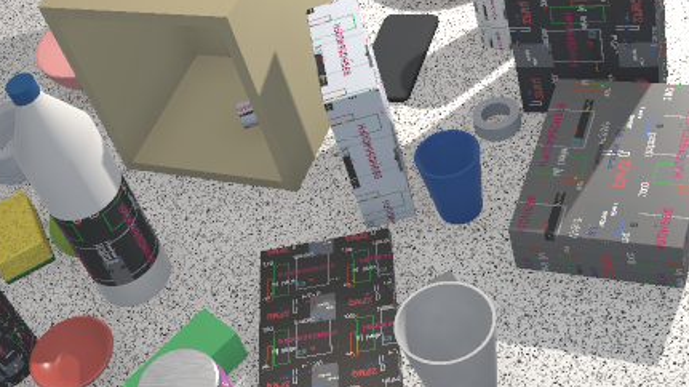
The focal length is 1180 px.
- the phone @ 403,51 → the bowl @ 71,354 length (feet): 2
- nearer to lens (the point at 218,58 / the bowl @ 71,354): bowl @ 71,354
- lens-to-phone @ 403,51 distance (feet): 5
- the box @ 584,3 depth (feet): 4
